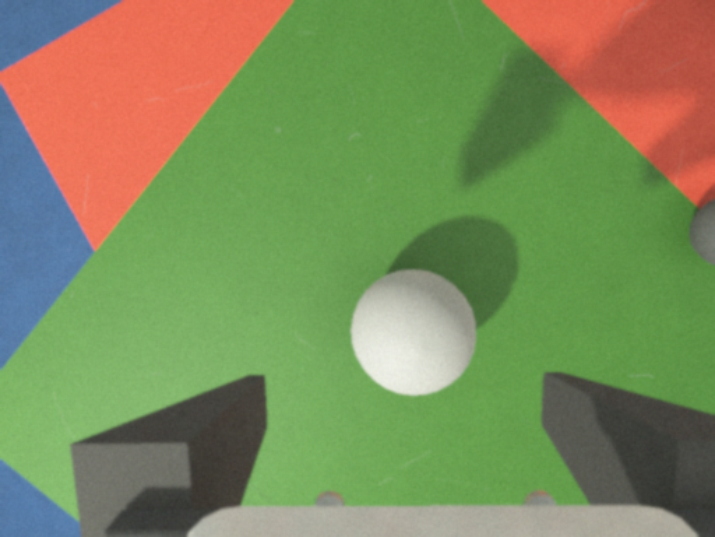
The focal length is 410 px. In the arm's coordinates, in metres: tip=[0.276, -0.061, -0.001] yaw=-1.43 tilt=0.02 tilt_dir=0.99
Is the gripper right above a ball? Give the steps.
Ball: pixel (414, 332)
Going straight down, the gripper lands at: (394, 343)
Offset right in the picture ≈ 0.008 m
Offset up in the picture ≈ 0.005 m
Picture right, in the arm's axes = (cos(yaw), sin(yaw)) = (cos(-1.43), sin(-1.43)) = (0.140, -0.990)
Picture up, in the arm's axes = (-sin(yaw), cos(yaw)) = (0.990, 0.140)
Move = offset right × picture right + offset up × picture up = 0.008 × (0.140, -0.990) + 0.005 × (0.990, 0.140) = (0.006, -0.007) m
Goal = tip + move = (0.276, -0.061) + (0.006, -0.007) = (0.282, -0.068) m
Length of the move = √(0.006² + (-0.007)²) = 0.009 m
Lined up (within 0.02 m)? 0.009 < 0.02, so yes
